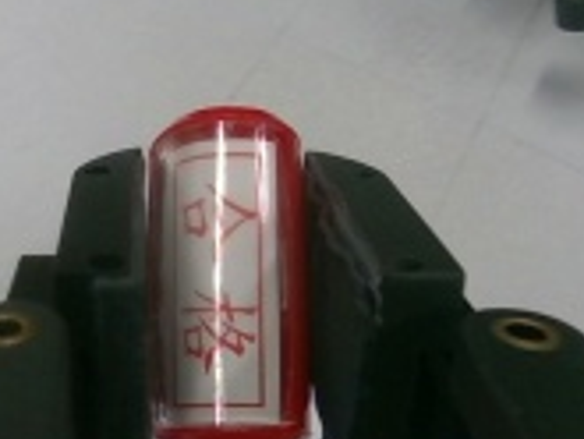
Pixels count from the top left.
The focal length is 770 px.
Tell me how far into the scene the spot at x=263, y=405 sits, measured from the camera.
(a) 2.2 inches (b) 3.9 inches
(b) 3.9 inches
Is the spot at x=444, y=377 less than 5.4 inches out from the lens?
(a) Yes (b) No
(a) Yes
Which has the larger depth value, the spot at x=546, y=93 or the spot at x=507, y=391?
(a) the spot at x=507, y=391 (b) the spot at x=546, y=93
(b) the spot at x=546, y=93
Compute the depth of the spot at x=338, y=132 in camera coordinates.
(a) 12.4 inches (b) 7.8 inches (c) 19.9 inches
(a) 12.4 inches
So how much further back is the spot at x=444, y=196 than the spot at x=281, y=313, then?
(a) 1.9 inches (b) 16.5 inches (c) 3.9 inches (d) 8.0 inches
(d) 8.0 inches
